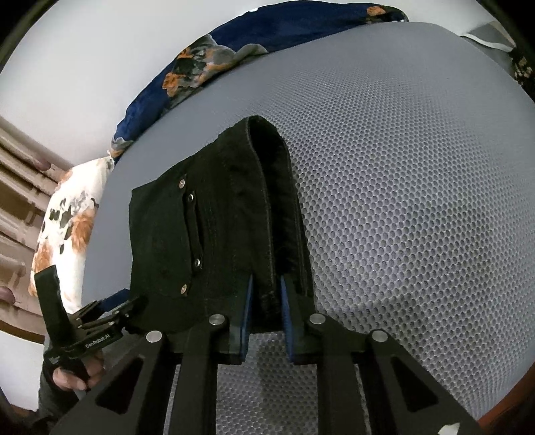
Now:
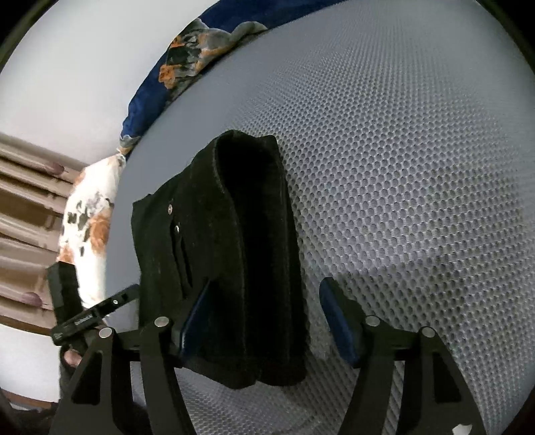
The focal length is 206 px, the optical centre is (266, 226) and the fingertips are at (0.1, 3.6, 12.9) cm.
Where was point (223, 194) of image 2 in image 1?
[255, 158]
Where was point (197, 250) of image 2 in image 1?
[216, 216]
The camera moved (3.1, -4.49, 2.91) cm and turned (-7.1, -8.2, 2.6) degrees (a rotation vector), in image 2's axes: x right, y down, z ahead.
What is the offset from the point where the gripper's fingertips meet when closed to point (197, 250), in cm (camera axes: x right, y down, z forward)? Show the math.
Match in image 1: (216, 216)
Lens distortion: small
Without the rotation = (216, 216) rotated by (7.1, 8.2, -2.6) degrees = (245, 192)
Disparity in y = 192 − 250 = -58 px
Pixels from centre = 192 − 226 = -34 px
Depth = (focal length × move down − pixels from centre × move ahead) ÷ disparity = (206 × (-4.49) − (-34) × 2.91) ÷ (-58) = (-924.94 − (-98.94)) ÷ (-58) = -826 ÷ (-58) = 14.2 cm
Right of the camera ≈ -4.9 cm
Down from the camera ≈ 1.7 cm
Offset = (right, down, depth) − fingertips = (-4.9, 1.7, 14.2) − (0.1, 3.6, 12.9) = (-5.0, -1.9, 1.3) cm
Between the fingers? no
